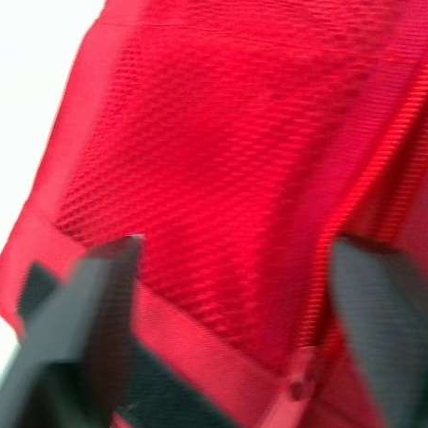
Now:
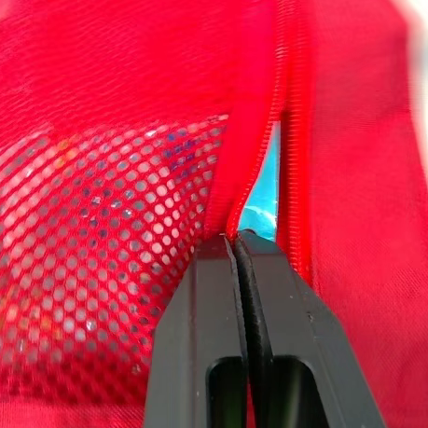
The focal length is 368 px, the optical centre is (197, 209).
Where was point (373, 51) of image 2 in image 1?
out of view
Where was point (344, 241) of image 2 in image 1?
out of view
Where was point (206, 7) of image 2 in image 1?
out of view
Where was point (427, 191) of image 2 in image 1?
out of view
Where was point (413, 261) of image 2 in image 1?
out of view
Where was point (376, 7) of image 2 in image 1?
out of view
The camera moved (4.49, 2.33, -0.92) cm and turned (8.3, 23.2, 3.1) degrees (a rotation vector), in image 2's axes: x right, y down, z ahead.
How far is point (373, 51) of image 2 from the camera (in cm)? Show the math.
In image 1: out of view, so can't triangulate
Depth ≈ 13.2 cm
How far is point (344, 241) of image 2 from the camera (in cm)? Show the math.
In image 1: out of view, so can't triangulate
Depth ≈ 10.5 cm
